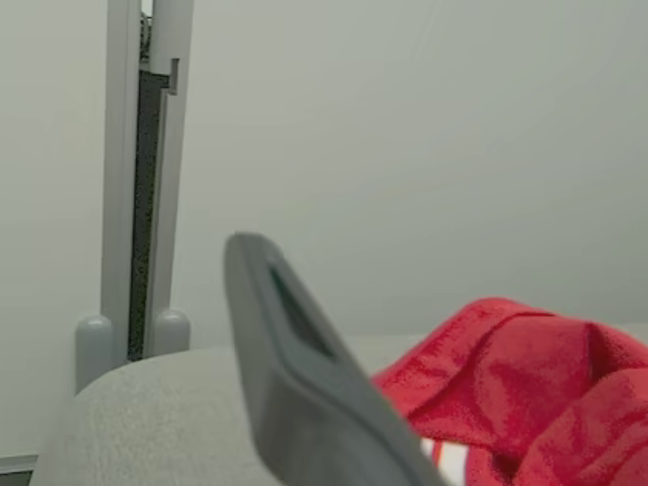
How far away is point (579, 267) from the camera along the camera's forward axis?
1.00 metres

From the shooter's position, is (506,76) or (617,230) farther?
(617,230)

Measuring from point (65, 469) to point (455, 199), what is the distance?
566mm

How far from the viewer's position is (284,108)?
75.3cm

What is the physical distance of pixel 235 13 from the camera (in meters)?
0.69

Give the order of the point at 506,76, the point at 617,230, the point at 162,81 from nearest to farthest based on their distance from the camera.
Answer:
the point at 162,81 < the point at 506,76 < the point at 617,230

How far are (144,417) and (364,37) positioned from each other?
0.46 meters

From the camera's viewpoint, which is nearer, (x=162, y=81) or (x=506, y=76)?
(x=162, y=81)

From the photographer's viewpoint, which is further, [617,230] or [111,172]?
[617,230]

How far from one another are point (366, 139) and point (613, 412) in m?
0.54

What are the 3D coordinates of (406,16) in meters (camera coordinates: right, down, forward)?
(0.074, -0.216, 0.771)

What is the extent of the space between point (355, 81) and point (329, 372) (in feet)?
2.33

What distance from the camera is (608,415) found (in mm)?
290

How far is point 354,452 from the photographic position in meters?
0.08

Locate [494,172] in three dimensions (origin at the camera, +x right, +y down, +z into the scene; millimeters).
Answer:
(170, -76, 890)

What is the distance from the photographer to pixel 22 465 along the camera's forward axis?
775mm

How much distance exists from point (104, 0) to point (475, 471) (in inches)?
20.03

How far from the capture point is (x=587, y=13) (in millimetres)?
860

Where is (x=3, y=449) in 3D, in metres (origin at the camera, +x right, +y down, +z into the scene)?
(-0.333, 0.225, 0.757)

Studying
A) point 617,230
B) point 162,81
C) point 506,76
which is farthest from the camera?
point 617,230

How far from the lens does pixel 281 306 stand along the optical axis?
0.10 meters

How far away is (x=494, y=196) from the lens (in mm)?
903

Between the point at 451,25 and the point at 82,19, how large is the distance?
362mm
